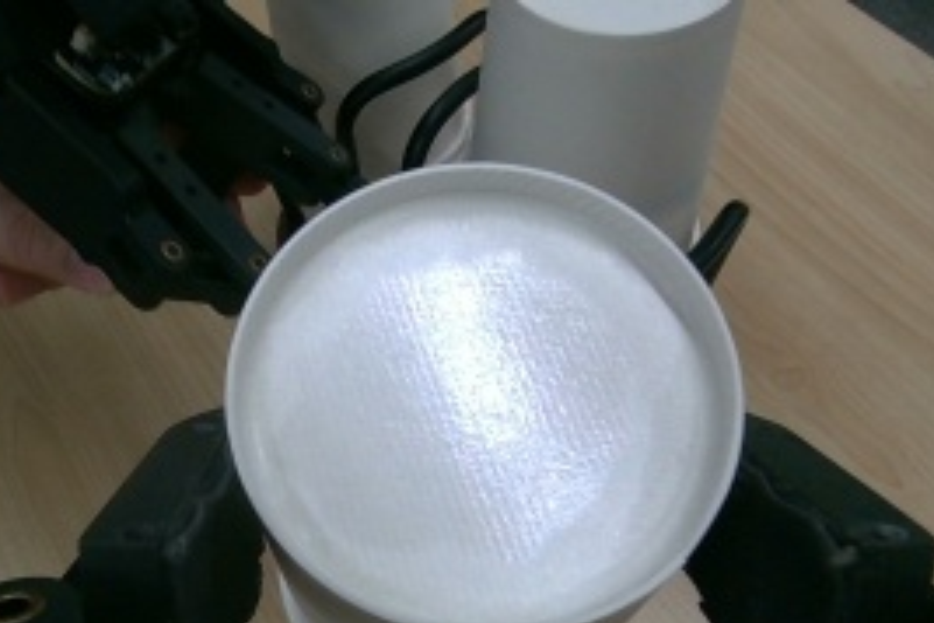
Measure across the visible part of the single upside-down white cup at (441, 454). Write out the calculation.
Physical span ≈ 5.4 cm
Endpoints: (263, 517), (735, 351)
Apparent span = √((735 − 263)² + (517 − 351)²) = 500 px
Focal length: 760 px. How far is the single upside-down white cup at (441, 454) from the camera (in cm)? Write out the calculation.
Distance = focal length × physical span ÷ apparent span = 760 × 5.4 ÷ 500 = 8.2 cm
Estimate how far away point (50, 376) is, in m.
0.35
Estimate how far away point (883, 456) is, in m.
0.30
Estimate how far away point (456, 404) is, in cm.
8.5
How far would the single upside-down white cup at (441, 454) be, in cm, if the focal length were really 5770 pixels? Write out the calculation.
Distance = focal length × physical span ÷ apparent span = 5770 × 5.4 ÷ 500 = 62.3 cm
